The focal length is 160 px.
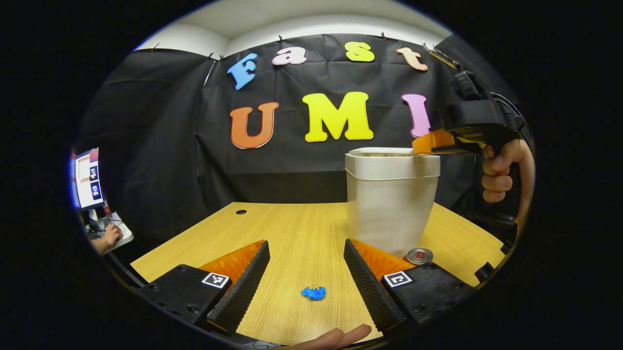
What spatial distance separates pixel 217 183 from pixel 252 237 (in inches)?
19.95

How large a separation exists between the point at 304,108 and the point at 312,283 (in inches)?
29.86

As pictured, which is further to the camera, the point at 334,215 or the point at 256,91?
the point at 256,91

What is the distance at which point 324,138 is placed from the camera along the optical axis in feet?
2.26

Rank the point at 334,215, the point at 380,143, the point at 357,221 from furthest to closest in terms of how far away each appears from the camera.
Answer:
1. the point at 380,143
2. the point at 334,215
3. the point at 357,221

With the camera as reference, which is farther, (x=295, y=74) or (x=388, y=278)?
(x=295, y=74)

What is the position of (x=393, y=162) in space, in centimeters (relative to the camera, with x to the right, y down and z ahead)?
(13.7, -2.8, 22.3)

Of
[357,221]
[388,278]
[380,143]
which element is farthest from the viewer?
[380,143]

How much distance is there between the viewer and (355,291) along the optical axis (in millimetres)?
215

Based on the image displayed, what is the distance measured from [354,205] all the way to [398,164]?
122 millimetres

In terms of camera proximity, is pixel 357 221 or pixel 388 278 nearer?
pixel 388 278

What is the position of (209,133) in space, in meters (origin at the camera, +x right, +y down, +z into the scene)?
(-0.562, -0.283, 0.713)

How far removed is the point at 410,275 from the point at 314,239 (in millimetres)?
382

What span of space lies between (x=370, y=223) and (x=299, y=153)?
0.52 m

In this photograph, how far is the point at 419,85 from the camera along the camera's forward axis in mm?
566

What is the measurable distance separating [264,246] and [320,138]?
24.98 inches

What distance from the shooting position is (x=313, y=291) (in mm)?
216

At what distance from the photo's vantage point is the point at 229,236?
0.42m

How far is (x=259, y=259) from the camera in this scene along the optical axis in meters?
0.11

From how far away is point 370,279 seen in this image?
0.07 meters

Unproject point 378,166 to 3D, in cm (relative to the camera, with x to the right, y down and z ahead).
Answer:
(11.1, -2.0, 23.1)

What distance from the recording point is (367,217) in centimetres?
26.6

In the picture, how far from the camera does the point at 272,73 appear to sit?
66.4 cm
